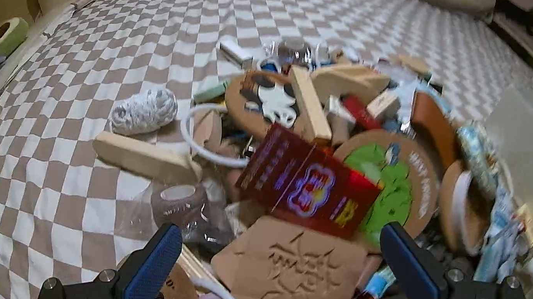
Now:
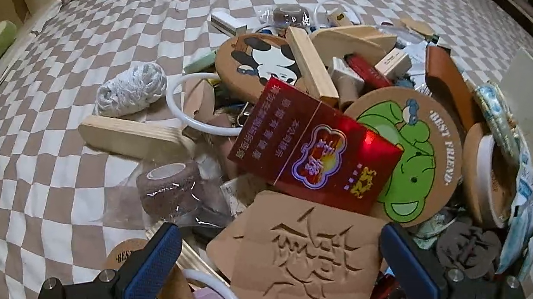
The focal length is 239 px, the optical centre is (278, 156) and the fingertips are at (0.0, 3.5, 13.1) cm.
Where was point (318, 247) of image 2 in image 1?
[306, 264]
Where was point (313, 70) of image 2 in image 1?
[311, 111]
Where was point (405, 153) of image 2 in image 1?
[385, 190]
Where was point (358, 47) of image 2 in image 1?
[353, 87]
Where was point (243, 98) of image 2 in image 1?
[248, 132]
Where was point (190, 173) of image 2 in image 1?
[200, 198]
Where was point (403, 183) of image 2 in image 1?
[382, 214]
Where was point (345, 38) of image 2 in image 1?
[342, 78]
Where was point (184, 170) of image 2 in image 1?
[194, 194]
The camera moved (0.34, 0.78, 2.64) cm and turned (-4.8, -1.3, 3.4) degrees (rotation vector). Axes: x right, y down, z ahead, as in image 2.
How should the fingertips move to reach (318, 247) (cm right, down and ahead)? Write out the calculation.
Match in image 1: (306, 264)
Lens distortion: small
With the camera's turn undone = (306, 264) rotated by (4.8, 1.3, -3.4) degrees = (316, 239)
Shift in y = 239 - 247 = -8 px, too small to triangulate
Depth ≈ 11.1 cm
Right of the camera ≈ 2.0 cm
Down from the camera ≈ 4.5 cm
From the fingertips = (right, down, depth) - fingertips = (2.0, 4.5, 11.1) - (0.0, 3.5, 13.1) = (2.0, 1.0, -2.0) cm
Between the fingers? yes
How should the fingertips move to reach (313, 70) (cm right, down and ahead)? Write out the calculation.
Match in image 1: (311, 111)
Lens distortion: too large to triangulate
Depth ≈ 17.4 cm
Right of the camera ≈ 2.7 cm
Down from the camera ≈ -6.6 cm
From the fingertips = (right, down, depth) - fingertips = (2.7, -6.6, 17.4) - (0.0, 3.5, 13.1) = (2.7, -10.1, 4.3) cm
Between the fingers? no
